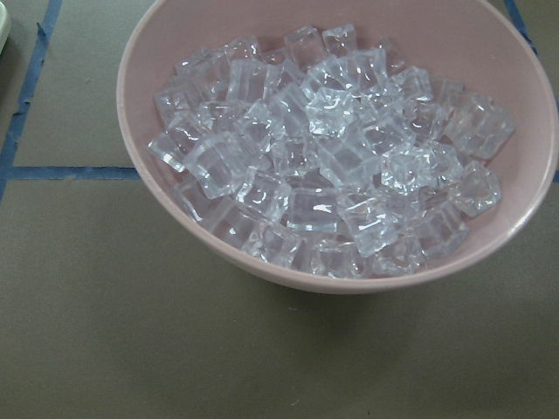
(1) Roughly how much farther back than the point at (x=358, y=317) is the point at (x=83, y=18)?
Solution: approximately 91 mm
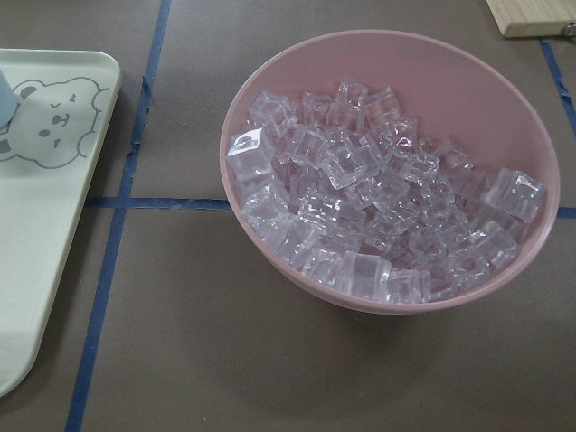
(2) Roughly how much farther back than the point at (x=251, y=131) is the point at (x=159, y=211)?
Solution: approximately 73 mm
